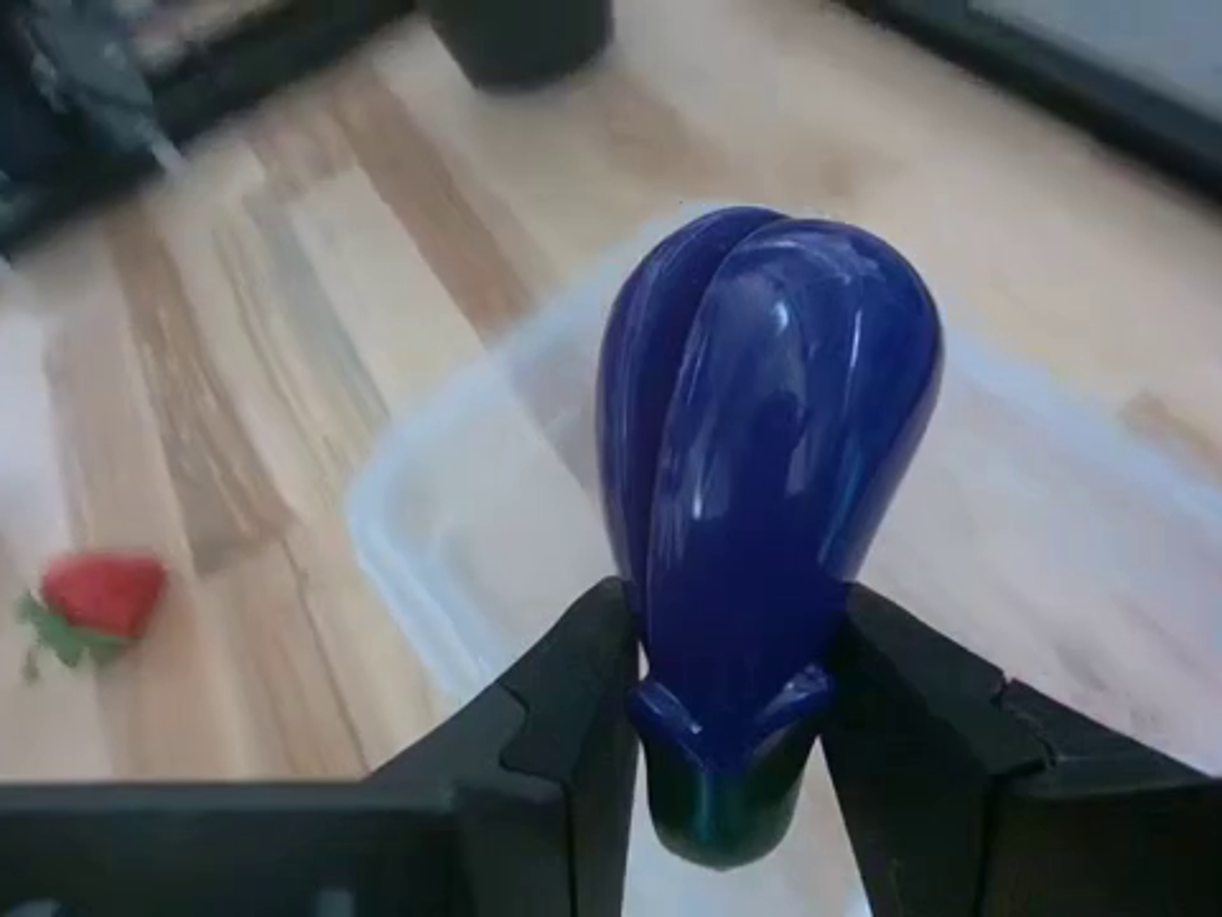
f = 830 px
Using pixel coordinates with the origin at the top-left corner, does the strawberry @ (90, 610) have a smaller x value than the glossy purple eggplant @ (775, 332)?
yes
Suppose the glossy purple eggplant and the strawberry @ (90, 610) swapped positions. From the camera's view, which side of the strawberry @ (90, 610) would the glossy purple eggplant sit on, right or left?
left
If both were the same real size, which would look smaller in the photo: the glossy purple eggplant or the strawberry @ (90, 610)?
the strawberry
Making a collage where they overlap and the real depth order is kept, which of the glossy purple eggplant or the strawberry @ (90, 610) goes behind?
the strawberry
